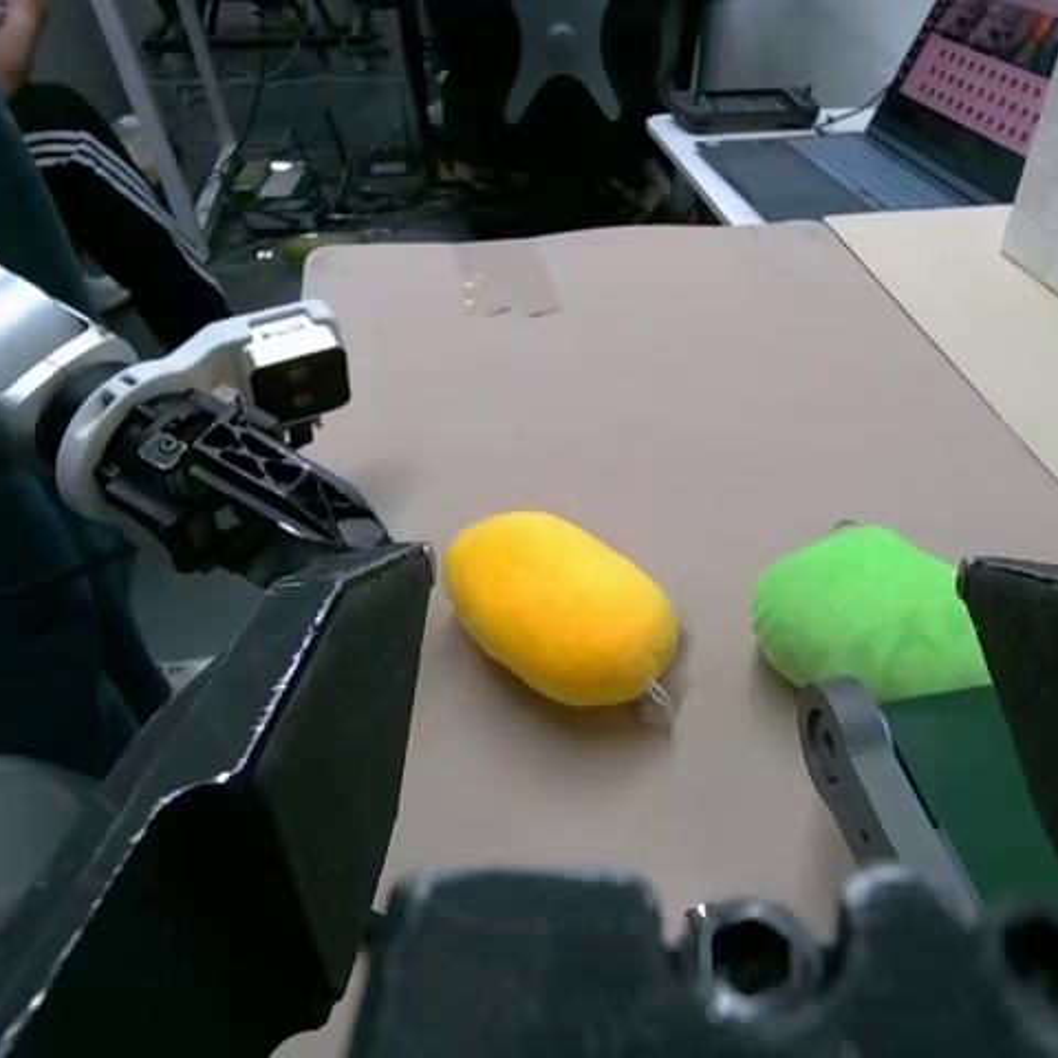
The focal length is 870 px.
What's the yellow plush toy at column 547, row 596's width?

5.8 centimeters, roughly.

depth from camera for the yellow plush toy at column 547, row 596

I'd estimate 30.1 centimeters.

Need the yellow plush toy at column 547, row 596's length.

Estimated 9.1 centimeters.

